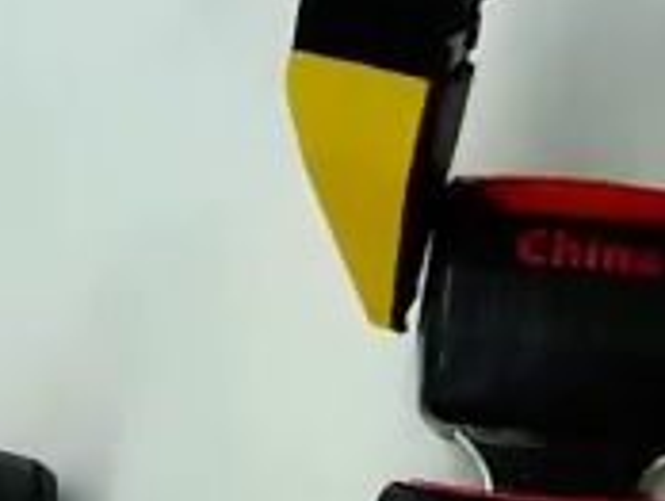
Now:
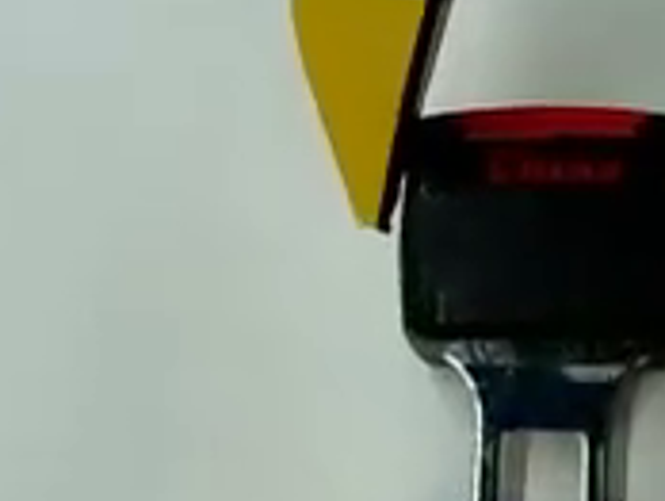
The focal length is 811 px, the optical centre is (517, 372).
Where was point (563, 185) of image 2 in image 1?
moved
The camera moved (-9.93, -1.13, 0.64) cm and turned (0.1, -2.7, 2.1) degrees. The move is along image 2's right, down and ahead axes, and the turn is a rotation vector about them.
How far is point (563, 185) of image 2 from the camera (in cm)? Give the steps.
In image 1: it moved, so can't triangulate
Depth by eye ~ 13.2 cm
